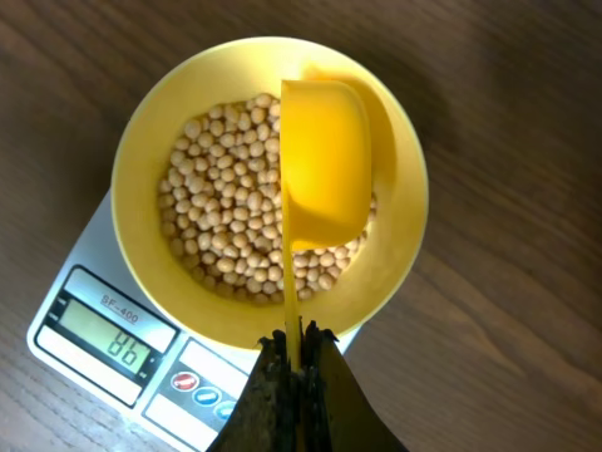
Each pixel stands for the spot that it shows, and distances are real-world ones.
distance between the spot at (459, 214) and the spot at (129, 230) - 17.7 centimeters.
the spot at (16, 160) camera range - 23.4 centimeters.
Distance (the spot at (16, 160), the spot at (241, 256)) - 15.8 centimeters.
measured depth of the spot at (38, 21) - 23.3 centimeters.
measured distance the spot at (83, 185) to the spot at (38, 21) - 10.0 centimeters.
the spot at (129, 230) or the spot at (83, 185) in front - The spot at (129, 230).
